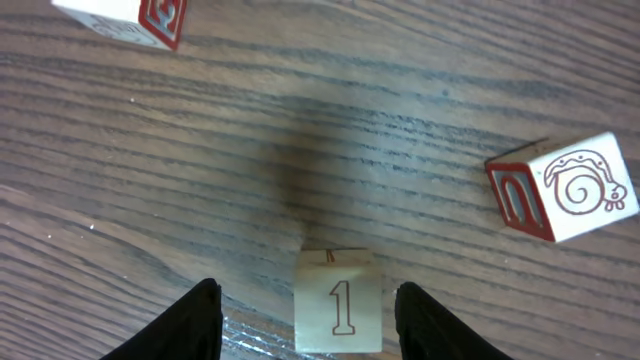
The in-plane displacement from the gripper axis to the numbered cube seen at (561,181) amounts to 8.1 cm right and 2.6 cm up.
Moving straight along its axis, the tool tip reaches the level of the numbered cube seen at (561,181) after 2.6 cm.
